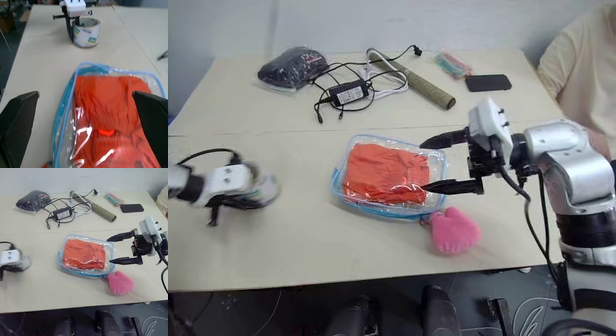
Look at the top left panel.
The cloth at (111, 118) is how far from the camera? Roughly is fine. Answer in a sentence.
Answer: The cloth at (111, 118) is at a depth of 9 in.
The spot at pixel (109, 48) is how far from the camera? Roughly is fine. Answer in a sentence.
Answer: The spot at pixel (109, 48) is at a depth of 18 in.
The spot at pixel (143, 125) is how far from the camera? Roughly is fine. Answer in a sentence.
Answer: The spot at pixel (143, 125) is at a depth of 4 in.
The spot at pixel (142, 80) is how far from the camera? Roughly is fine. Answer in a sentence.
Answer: The spot at pixel (142, 80) is at a depth of 12 in.
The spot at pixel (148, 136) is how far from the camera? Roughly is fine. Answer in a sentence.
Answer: The spot at pixel (148, 136) is at a depth of 3 in.
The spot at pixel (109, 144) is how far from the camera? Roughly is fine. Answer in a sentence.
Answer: The spot at pixel (109, 144) is at a depth of 8 in.
